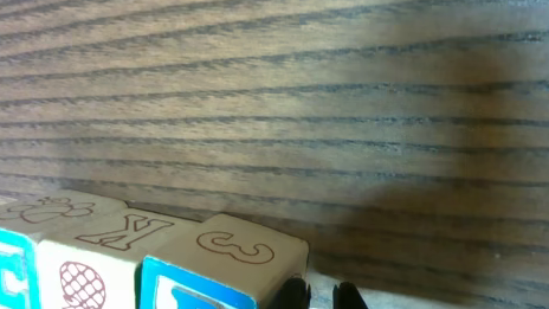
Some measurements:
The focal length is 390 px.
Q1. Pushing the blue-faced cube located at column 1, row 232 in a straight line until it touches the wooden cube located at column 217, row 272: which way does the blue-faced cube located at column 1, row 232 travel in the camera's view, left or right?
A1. right

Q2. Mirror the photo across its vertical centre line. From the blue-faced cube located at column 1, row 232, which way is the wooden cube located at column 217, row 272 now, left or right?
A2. left

